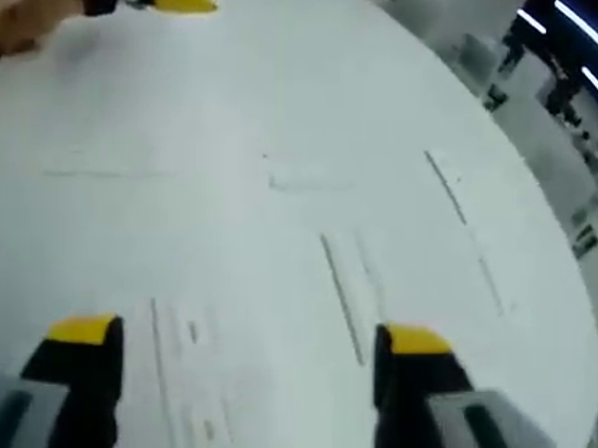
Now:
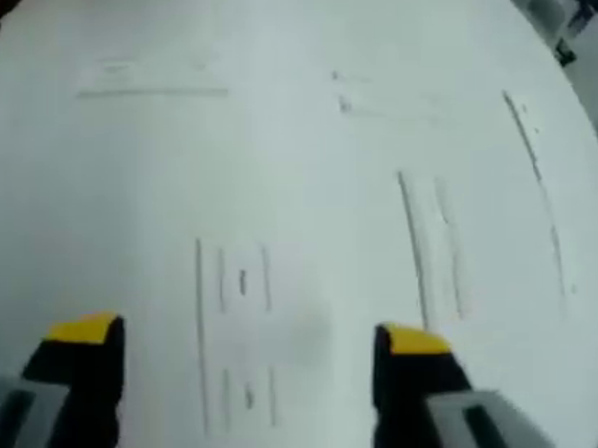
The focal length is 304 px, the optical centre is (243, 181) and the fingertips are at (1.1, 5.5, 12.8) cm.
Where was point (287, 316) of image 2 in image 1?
[236, 358]
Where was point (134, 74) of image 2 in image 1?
[91, 158]
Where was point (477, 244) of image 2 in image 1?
[402, 288]
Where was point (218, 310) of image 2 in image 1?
[174, 355]
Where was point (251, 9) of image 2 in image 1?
[194, 102]
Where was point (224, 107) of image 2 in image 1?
[166, 189]
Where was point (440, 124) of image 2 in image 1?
[359, 189]
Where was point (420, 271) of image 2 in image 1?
[348, 317]
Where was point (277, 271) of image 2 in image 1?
[223, 322]
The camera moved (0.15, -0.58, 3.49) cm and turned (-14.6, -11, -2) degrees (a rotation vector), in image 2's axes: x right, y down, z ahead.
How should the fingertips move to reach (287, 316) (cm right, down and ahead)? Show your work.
Match in image 1: (236, 358)
Lens distortion: too large to triangulate
Depth ≈ 13.8 cm
Right of the camera ≈ 2.2 cm
Down from the camera ≈ 6.7 cm
From the fingertips = (right, down, depth) - fingertips = (2.2, 6.7, 13.8) - (1.1, 5.5, 12.8) = (1.1, 1.2, 1.0) cm
Between the fingers? maybe
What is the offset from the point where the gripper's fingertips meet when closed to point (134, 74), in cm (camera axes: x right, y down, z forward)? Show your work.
Match in image 1: (91, 158)
Lens distortion: too large to triangulate
Depth ≈ 18.6 cm
Right of the camera ≈ -7.3 cm
Down from the camera ≈ -7.2 cm
From the fingertips = (right, down, depth) - fingertips = (-7.3, -7.2, 18.6) - (1.1, 5.5, 12.8) = (-8.4, -12.7, 5.8) cm
Between the fingers? no
